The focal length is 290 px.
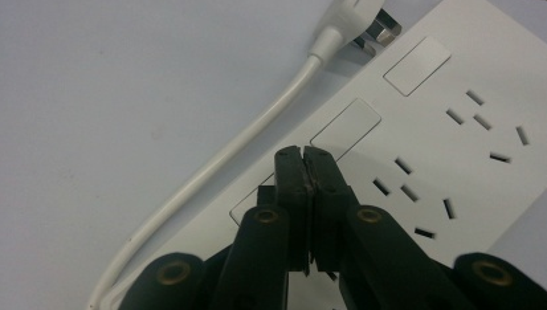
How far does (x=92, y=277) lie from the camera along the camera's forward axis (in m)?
0.138

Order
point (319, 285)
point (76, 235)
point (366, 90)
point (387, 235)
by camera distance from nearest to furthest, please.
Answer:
point (387, 235) < point (319, 285) < point (366, 90) < point (76, 235)

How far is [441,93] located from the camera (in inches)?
4.74

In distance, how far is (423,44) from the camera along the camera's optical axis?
0.413ft

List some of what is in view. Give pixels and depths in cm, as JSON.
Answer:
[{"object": "white power strip", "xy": [417, 159], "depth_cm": 11.5}]

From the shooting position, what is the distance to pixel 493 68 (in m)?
0.121

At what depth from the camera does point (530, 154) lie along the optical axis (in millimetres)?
113

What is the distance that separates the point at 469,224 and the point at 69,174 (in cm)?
18.8

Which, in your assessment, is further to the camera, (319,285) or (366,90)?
(366,90)

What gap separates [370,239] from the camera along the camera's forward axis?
63 mm

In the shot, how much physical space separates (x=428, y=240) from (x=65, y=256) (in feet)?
0.543

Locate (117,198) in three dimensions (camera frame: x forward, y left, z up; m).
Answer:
(0.147, 0.080, -0.022)

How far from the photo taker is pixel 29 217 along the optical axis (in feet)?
0.484

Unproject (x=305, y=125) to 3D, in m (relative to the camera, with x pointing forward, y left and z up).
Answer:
(0.122, -0.013, 0.013)

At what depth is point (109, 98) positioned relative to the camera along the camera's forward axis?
160mm

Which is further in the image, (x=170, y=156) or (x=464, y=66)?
(x=170, y=156)

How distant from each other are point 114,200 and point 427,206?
14.5 centimetres

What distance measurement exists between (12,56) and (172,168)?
0.125m
